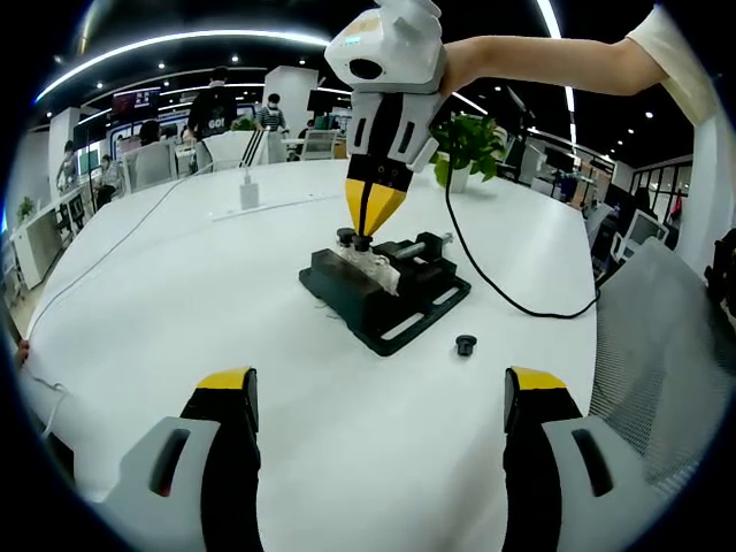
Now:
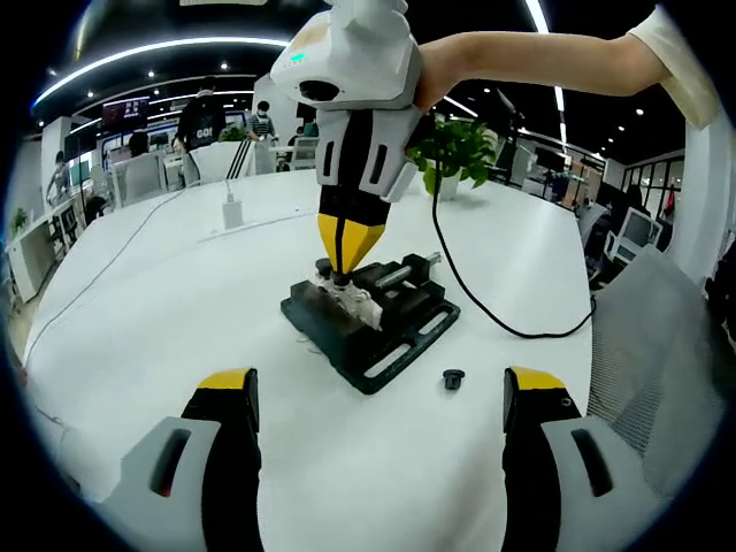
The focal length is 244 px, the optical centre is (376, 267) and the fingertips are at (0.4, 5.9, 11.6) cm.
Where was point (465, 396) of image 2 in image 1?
[477, 363]
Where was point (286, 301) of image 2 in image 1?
[305, 271]
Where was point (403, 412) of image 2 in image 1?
[417, 374]
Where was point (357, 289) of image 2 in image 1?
[375, 255]
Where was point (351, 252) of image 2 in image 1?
[373, 215]
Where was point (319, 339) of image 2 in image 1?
[337, 303]
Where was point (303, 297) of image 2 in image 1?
[322, 263]
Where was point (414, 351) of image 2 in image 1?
[428, 319]
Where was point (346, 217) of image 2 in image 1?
[374, 182]
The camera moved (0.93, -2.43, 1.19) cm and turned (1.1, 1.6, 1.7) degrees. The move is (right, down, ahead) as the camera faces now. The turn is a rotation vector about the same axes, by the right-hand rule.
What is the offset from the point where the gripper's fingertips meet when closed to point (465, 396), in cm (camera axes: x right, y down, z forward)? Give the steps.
In image 1: (477, 363)
Lens distortion: too large to triangulate
Depth by eye ~ 17.2 cm
Right of the camera ~ 7.4 cm
Down from the camera ~ 10.7 cm
From the fingertips = (right, down, depth) - fingertips = (7.4, 10.7, 17.2) - (0.4, 5.9, 11.6) = (7.0, 4.8, 5.6) cm
Between the fingers? no
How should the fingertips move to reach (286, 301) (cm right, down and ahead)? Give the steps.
In image 1: (305, 271)
Lens distortion: too large to triangulate
Depth by eye ~ 23.9 cm
Right of the camera ~ -9.3 cm
Down from the camera ~ 3.5 cm
From the fingertips = (right, down, depth) - fingertips = (-9.3, 3.5, 23.9) - (0.4, 5.9, 11.6) = (-9.7, -2.4, 12.3) cm
Between the fingers? no
